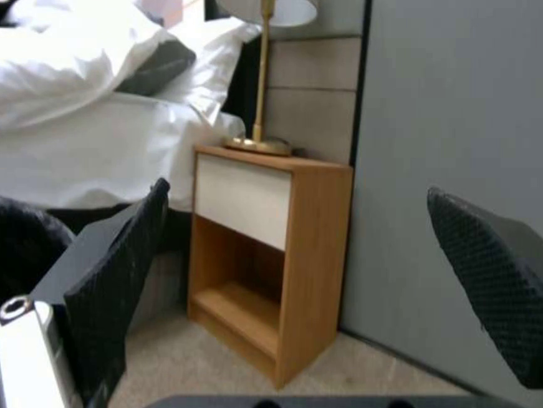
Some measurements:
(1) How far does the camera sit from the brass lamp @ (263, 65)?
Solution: 36.1 inches
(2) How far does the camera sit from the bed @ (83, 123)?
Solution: 25.2 inches
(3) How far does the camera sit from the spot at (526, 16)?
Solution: 27.9 inches
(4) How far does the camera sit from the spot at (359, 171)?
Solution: 37.6 inches
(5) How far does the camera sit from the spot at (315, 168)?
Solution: 29.2 inches
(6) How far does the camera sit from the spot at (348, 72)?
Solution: 36.8 inches
